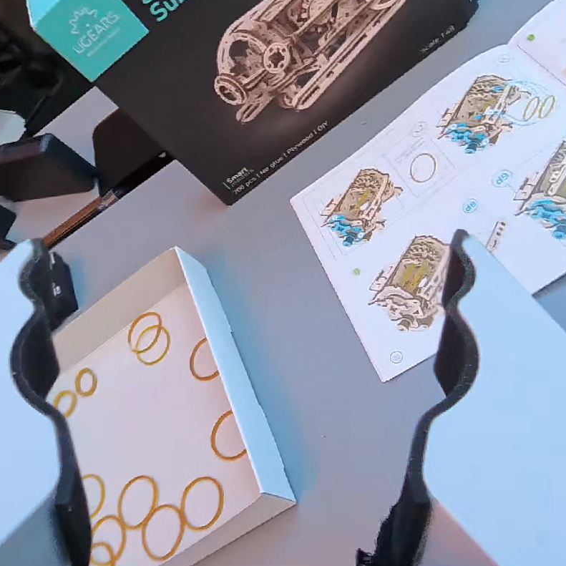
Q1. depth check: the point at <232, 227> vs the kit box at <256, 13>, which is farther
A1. the point at <232, 227>

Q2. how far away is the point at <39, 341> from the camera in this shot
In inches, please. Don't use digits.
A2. four inches

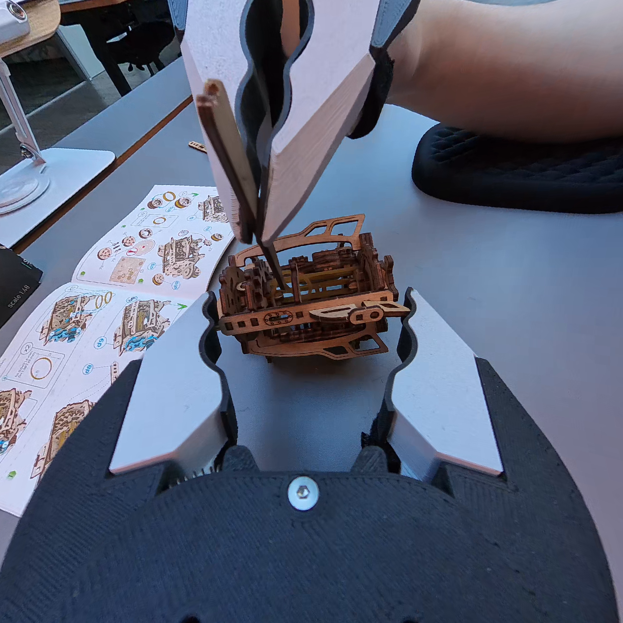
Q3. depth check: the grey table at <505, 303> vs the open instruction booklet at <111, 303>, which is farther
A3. the open instruction booklet

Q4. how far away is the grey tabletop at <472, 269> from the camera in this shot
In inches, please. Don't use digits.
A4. eight inches

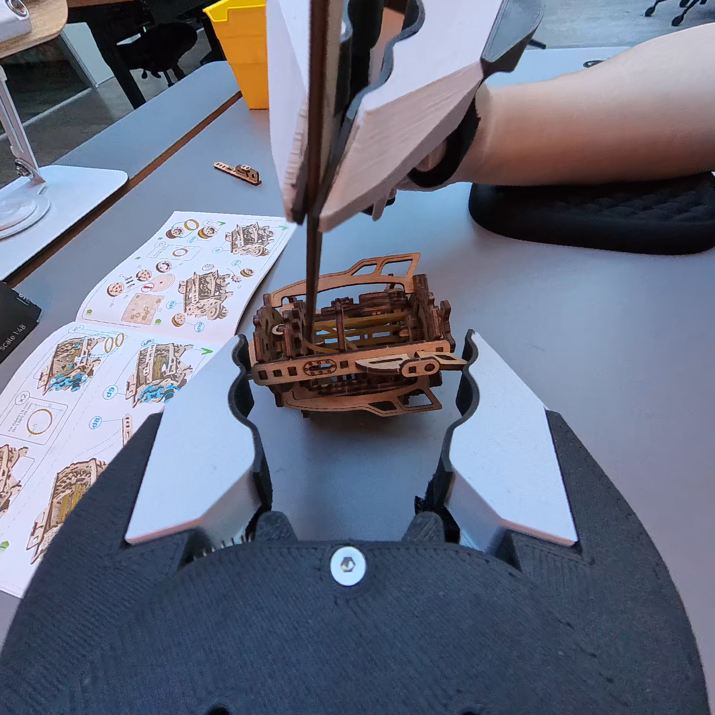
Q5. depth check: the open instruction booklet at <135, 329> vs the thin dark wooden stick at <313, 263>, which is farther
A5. the open instruction booklet

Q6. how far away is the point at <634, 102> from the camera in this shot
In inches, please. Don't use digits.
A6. eight inches

